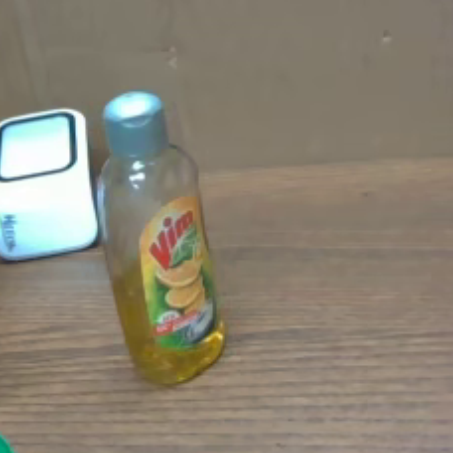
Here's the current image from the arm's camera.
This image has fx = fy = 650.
Q1. Tell me if the yellow bottle seen at (x=148, y=185) would slide into a 2 centimetres opening without touching the sides.
A1. nope

Q2. Camera-to-yellow bottle seen at (x=148, y=185) range?
A2. 33.0 centimetres

